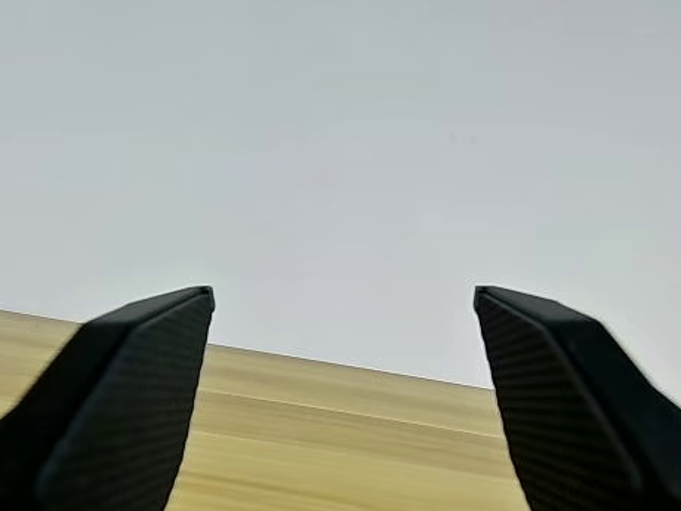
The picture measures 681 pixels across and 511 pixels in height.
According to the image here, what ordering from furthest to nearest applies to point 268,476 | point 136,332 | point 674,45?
point 674,45 → point 268,476 → point 136,332

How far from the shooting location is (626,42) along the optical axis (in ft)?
1.859

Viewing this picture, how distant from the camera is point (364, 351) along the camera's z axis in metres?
0.631

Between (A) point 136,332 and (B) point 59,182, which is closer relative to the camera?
(A) point 136,332

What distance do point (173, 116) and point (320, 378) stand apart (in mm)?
398

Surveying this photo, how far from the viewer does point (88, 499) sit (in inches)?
2.33

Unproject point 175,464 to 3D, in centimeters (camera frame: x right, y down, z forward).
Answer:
(-3.2, 4.0, 8.8)

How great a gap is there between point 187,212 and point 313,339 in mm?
247

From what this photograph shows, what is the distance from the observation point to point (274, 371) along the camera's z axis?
587mm

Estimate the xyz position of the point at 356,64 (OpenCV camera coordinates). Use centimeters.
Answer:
(2.0, -24.6, 57.8)

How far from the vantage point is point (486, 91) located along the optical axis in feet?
1.897

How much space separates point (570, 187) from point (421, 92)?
0.235 metres

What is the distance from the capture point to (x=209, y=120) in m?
0.601

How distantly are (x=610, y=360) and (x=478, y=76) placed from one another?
586 millimetres

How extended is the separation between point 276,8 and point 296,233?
28.6 centimetres

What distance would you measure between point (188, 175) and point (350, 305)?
283 mm

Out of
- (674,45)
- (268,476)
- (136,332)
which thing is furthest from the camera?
(674,45)

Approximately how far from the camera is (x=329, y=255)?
615 mm

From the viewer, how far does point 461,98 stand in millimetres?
581

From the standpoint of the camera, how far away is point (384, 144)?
0.594 metres

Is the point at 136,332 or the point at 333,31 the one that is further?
the point at 333,31

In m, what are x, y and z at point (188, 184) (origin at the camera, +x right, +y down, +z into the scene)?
(-0.206, -0.097, 0.614)
